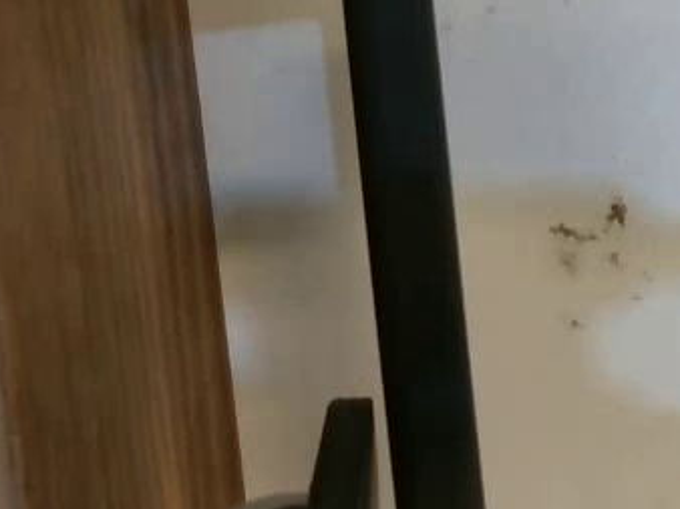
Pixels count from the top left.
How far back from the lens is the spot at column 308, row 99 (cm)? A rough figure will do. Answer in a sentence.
The z-distance from the camera to the spot at column 308, row 99 is 27 centimeters.
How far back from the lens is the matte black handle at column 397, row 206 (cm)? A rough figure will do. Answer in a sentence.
The z-distance from the camera to the matte black handle at column 397, row 206 is 20 centimeters.
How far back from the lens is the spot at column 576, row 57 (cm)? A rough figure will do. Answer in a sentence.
The z-distance from the camera to the spot at column 576, row 57 is 26 centimeters.
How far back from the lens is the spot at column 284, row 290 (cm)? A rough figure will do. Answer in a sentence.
The z-distance from the camera to the spot at column 284, row 290 is 27 centimeters.
